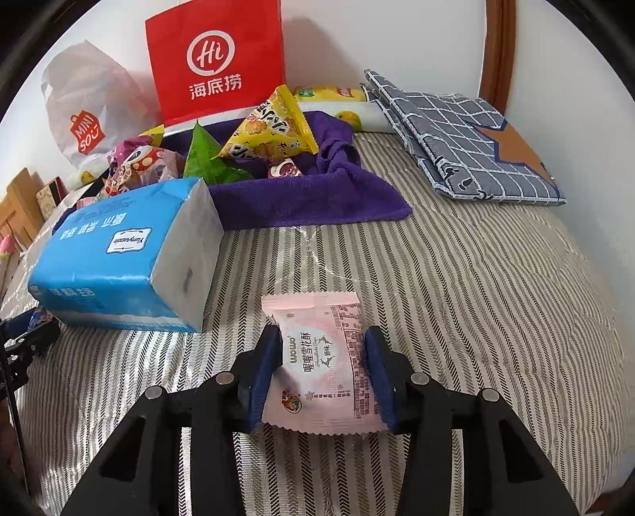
| foreground pick, the folded checked cloth near x=468, y=139 vs the spot at x=195, y=311 | The spot at x=195, y=311 |
| the pink snowflake-crisp packet near x=323, y=365 camera distance | 3.8 in |
| straight-line distance the pink snowflake-crisp packet near x=323, y=365 to the folded checked cloth near x=468, y=139 | 13.7 in |
| true distance the spot at x=447, y=227 to the spot at x=404, y=107 | 6.7 in |
